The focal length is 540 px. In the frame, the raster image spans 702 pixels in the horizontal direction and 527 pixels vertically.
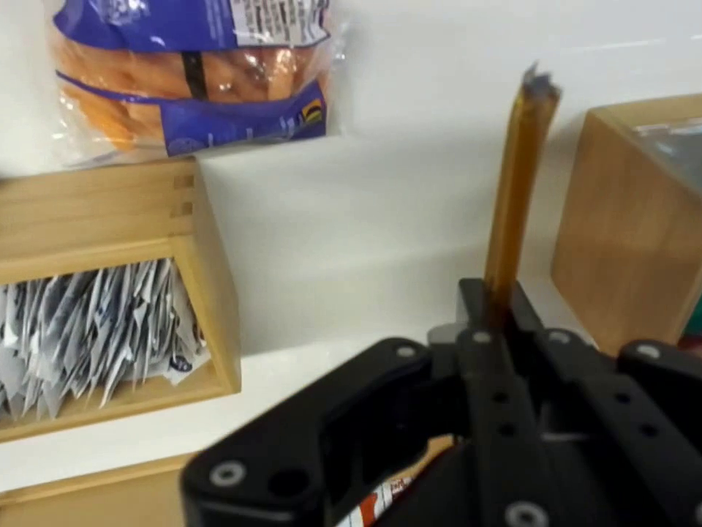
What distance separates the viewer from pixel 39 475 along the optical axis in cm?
34.4

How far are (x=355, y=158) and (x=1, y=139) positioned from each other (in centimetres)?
14.0

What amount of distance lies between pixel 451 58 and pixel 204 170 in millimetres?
118

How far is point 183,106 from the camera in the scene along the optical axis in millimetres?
190

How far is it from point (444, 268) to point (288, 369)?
11.3 centimetres

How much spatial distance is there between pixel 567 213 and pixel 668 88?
77 mm

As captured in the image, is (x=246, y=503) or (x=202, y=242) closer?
(x=246, y=503)

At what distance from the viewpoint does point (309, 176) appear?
251mm

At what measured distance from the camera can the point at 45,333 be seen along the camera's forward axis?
0.661 ft

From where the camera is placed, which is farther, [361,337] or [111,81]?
[361,337]

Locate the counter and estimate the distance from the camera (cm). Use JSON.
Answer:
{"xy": [355, 233], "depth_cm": 27.5}

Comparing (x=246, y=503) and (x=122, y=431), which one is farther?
(x=122, y=431)

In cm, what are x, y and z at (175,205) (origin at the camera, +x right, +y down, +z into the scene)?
(-6.5, -2.2, 20.5)

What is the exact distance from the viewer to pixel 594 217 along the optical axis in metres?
0.258

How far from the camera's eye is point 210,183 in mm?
245

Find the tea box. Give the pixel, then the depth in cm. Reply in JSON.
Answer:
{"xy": [630, 233], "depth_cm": 23.4}

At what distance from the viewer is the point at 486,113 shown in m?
0.247

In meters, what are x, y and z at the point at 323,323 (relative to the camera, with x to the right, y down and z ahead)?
(-0.015, 0.034, 0.309)

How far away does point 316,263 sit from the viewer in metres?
0.282
